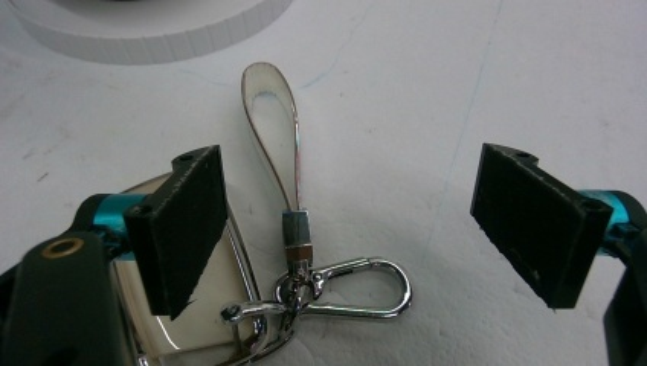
How far off is the chrome carabiner clip at (359,292) from whoever took this picture (centimetres)? 11 centimeters, roughly.
How far off is the spot at (399,177) from whoever took this picture (centimetres)? 14 centimeters, roughly.
How far off is the spot at (522,226) from whoever took this picture (centimetres)? 8 centimeters, roughly.
